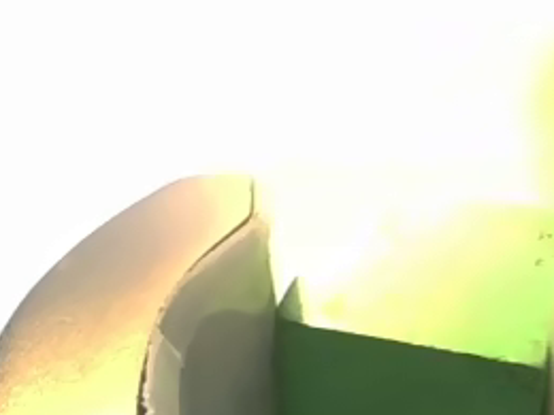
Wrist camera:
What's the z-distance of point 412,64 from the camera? 24.6 centimetres.
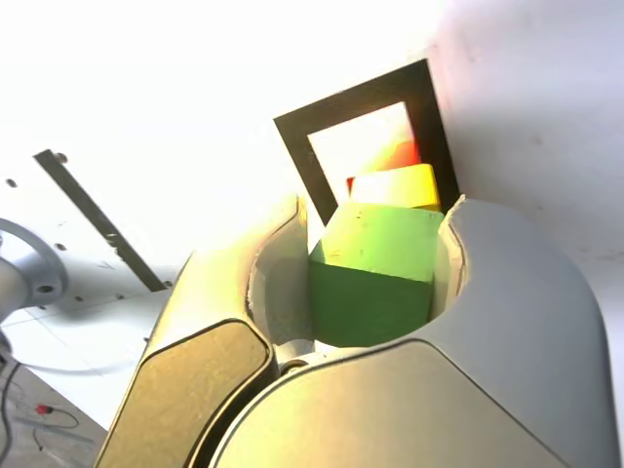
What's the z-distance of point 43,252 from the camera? 34.7 centimetres.
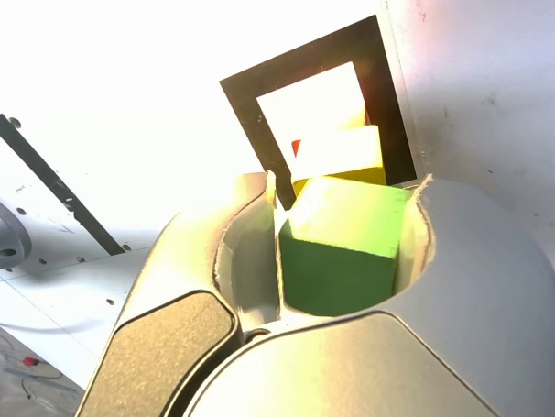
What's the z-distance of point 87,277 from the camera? 37.8 centimetres.
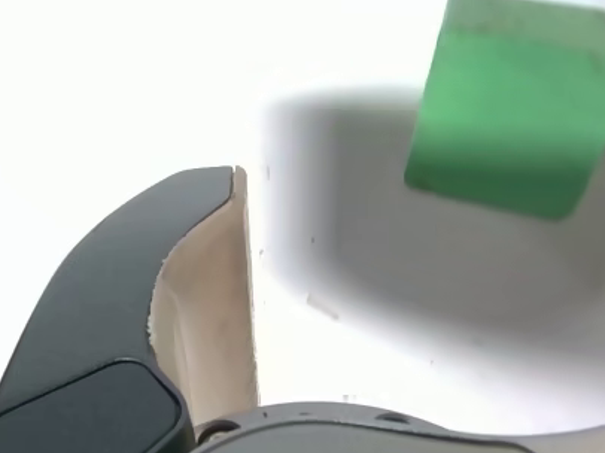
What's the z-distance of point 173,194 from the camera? 10.0 centimetres.
